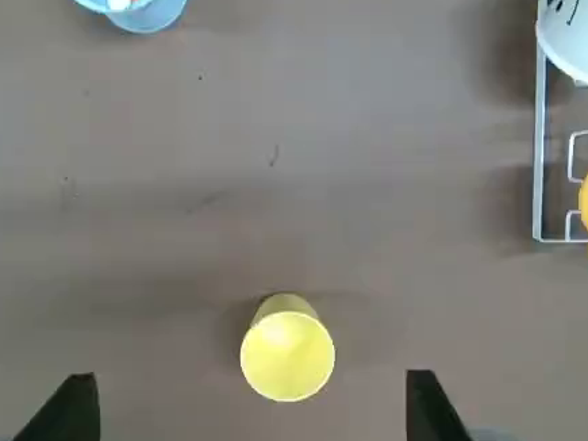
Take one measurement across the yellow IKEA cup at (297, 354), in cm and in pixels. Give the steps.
Actual span ≈ 7.7 cm
Endpoints: (248, 329), (331, 371)
Span in the image = sqrt((331 - 248)^2 + (371 - 329)^2) = 93 px
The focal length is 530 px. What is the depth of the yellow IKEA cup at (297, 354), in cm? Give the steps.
Depth = focal length * actual span / span in the image = 530 * 7.7 / 93 = 43.9 cm
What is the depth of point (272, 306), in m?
0.452
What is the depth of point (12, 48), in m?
0.466
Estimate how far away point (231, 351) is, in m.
0.503
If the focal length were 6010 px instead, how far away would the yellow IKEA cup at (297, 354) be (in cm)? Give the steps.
Depth = focal length * actual span / span in the image = 6010 * 7.7 / 93 = 497.6 cm
